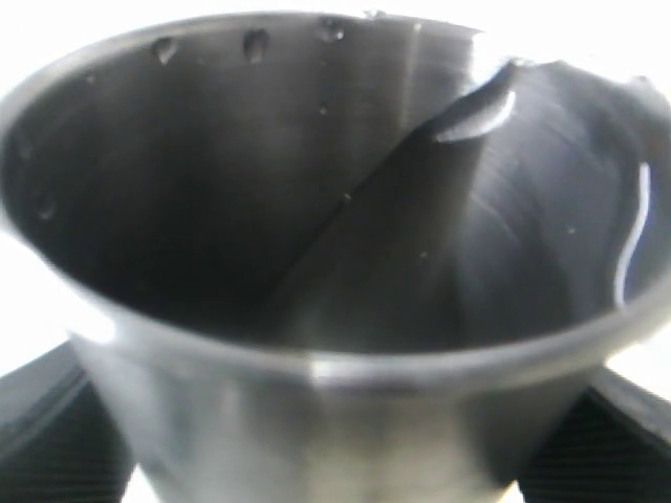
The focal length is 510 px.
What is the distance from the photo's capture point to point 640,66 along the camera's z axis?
332mm

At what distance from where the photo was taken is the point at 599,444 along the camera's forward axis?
79 mm

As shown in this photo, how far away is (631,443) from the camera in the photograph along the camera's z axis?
0.07 metres

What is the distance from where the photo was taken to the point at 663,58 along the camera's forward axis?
12.66 inches

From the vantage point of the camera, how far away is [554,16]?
430mm

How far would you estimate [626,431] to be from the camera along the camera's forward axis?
7.4 cm

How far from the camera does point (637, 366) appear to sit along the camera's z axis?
25.9 centimetres

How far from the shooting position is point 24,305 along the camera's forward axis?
1.106 ft
